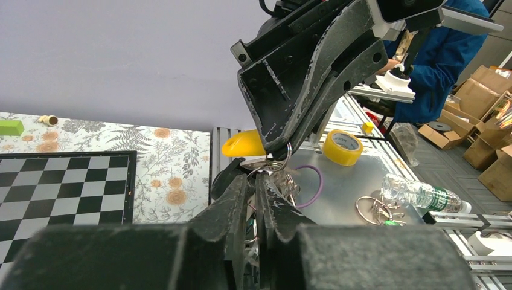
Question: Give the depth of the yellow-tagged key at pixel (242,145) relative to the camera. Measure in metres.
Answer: 0.158

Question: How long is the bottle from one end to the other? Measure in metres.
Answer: 0.225

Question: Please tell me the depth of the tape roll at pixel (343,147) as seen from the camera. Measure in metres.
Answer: 0.732

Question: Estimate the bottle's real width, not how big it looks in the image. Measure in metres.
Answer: 0.058

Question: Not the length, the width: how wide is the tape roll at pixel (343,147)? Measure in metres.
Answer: 0.098

